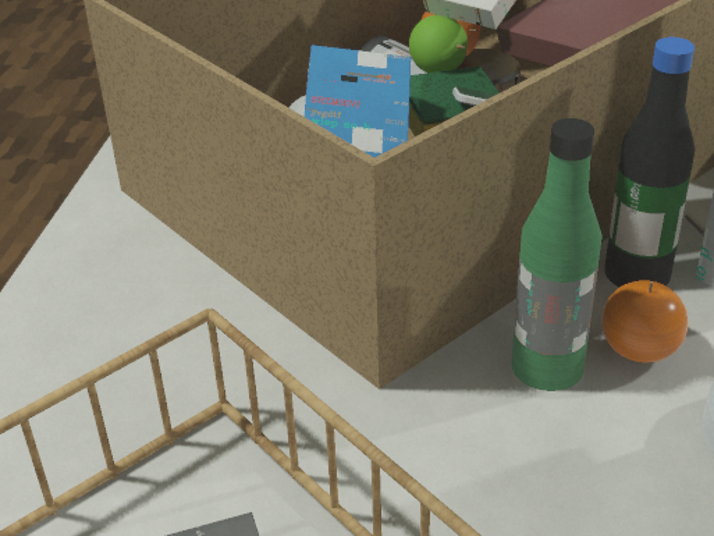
depth to the bottle at pixel column 558, row 266 ... 0.811 m
estimated depth of point column 711, row 242 ... 0.964 m
point column 656, row 205 depth value ... 0.923 m
point column 519, row 9 rearward offset from point column 230, row 265 ... 0.400 m
